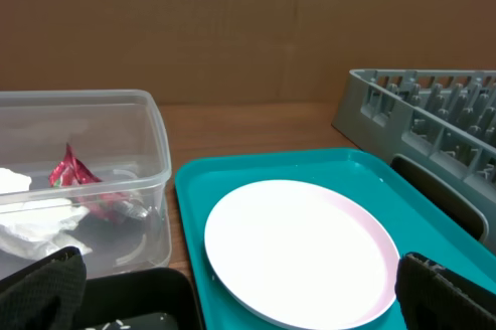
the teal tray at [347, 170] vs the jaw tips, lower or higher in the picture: higher
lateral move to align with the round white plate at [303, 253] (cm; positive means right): 6.0
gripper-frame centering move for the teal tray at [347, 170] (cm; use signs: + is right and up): 15.1, -16.2
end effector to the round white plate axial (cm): 17.3
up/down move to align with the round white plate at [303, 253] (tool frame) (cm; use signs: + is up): -15.9
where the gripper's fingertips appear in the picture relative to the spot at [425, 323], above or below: above
